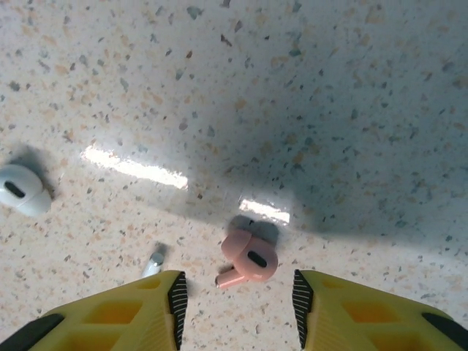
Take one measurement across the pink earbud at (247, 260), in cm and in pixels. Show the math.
True size ~ 1.9 cm
Edges: (227, 258), (277, 265)
Size in the image = sqrt((277 - 227)**2 + (265 - 258)**2) = 50 px
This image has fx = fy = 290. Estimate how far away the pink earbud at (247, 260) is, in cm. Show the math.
Depth = focal length * true size / size in the image = 290 * 1.9 / 50 = 11.0 cm
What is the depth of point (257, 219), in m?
0.109
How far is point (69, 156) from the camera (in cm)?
11.0
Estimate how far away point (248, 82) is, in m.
0.089
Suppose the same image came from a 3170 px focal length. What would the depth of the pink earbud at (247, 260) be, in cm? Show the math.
Depth = focal length * true size / size in the image = 3170 * 1.9 / 50 = 120.5 cm
